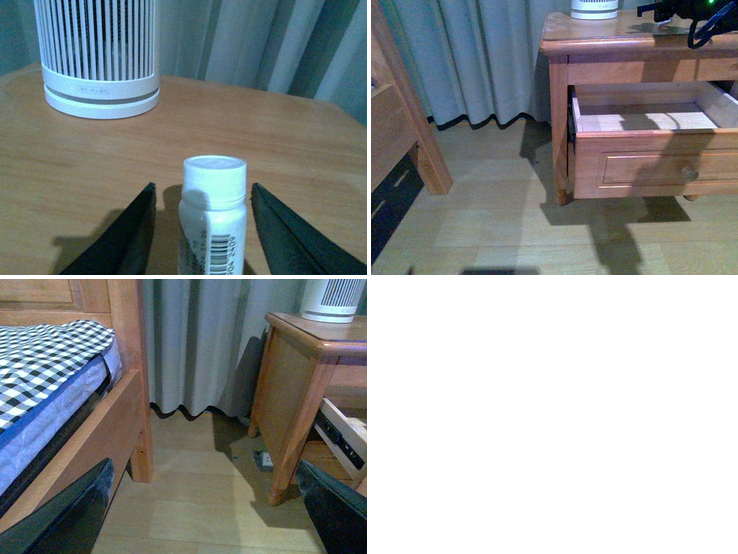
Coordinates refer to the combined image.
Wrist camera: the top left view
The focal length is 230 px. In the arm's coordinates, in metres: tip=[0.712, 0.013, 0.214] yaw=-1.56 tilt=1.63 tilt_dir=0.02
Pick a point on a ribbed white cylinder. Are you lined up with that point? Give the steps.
Ribbed white cylinder: at (96, 57)
Where the gripper would land if lowered straight down: (189, 254)
Error right in the picture ≈ -0.090 m
Error up in the picture ≈ 0.135 m
Picture right, in the arm's axes = (cos(yaw), sin(yaw)) = (cos(-1.56), sin(-1.56)) = (0.011, -1.000)
Picture up, in the arm's axes = (-sin(yaw), cos(yaw)) = (1.000, 0.011)
Move = error right · picture right + error up · picture up = -0.090 · (0.011, -1.000) + 0.135 · (1.000, 0.011) = (0.134, 0.091) m
New position = tip + move = (0.712, 0.013) + (0.134, 0.091) = (0.846, 0.104) m
Length of the move = √(0.134² + 0.091²) = 0.162 m
Lined up (within 0.02 m)? 0.162 ≥ 0.02, so no
